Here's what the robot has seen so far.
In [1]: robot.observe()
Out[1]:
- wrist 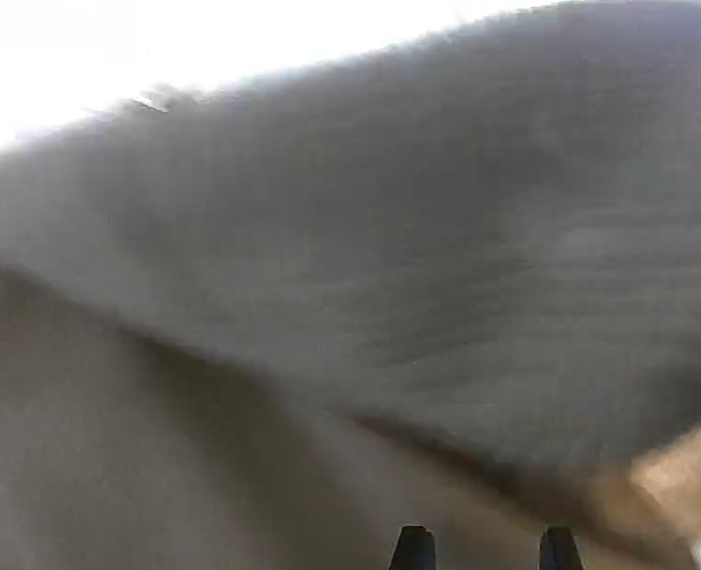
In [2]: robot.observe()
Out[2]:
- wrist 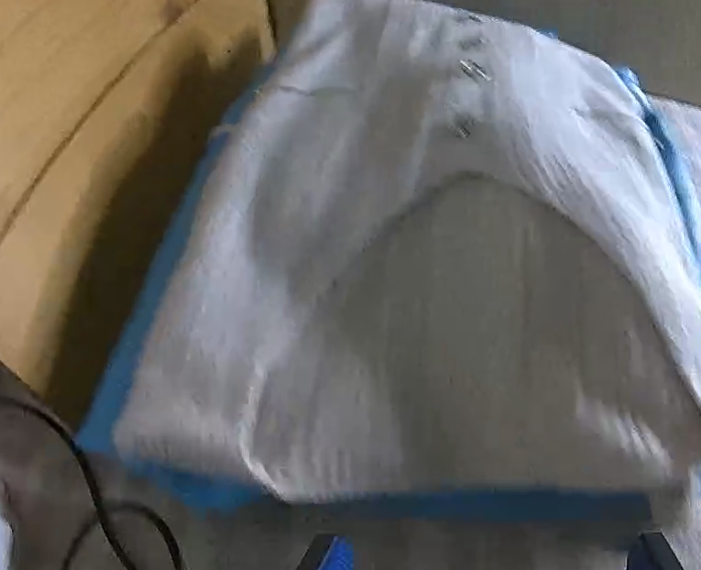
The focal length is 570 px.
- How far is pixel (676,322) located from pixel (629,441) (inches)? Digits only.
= 1.9
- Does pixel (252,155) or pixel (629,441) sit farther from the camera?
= pixel (252,155)
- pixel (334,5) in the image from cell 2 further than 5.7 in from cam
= yes
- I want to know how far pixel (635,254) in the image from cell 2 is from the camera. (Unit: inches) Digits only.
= 7.3
